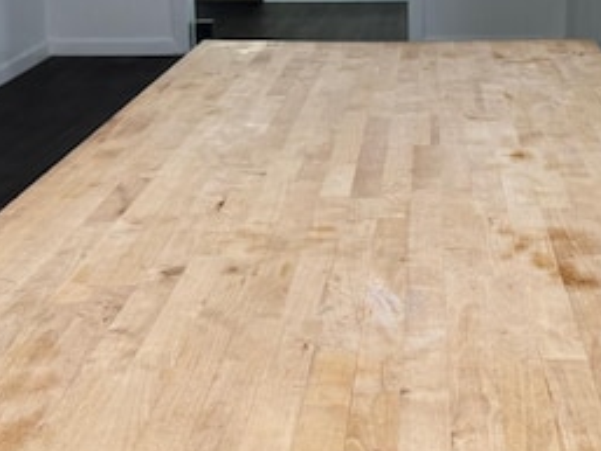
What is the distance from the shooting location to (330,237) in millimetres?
1452

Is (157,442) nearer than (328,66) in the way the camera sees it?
Yes

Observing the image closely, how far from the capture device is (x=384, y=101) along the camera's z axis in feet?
7.26

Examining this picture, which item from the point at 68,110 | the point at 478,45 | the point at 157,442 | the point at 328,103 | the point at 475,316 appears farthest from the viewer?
the point at 68,110

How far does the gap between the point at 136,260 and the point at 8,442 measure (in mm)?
434

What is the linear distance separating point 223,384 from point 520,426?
29 centimetres

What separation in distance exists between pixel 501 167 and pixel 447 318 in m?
0.60

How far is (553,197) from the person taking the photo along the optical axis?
1.59m

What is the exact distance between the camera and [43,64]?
6.53 metres

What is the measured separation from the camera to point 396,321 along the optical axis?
1.20m

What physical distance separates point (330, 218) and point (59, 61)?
17.6ft

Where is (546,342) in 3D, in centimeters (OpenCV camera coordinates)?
(26, 12, 114)

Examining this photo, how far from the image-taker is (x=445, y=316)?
1206 millimetres

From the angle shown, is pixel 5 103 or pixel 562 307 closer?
pixel 562 307

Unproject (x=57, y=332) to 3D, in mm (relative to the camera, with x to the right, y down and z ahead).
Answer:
(-266, 115, 1194)

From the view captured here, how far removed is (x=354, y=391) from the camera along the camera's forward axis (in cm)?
105

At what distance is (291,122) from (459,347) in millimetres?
997

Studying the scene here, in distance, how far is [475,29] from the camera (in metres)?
6.38

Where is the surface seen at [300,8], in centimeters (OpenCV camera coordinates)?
(0, -185, 894)

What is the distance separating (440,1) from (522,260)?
5.24 m

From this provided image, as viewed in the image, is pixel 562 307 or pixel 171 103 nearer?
pixel 562 307

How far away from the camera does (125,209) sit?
5.20ft

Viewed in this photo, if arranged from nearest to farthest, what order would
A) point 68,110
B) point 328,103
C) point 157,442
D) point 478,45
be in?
point 157,442
point 328,103
point 478,45
point 68,110
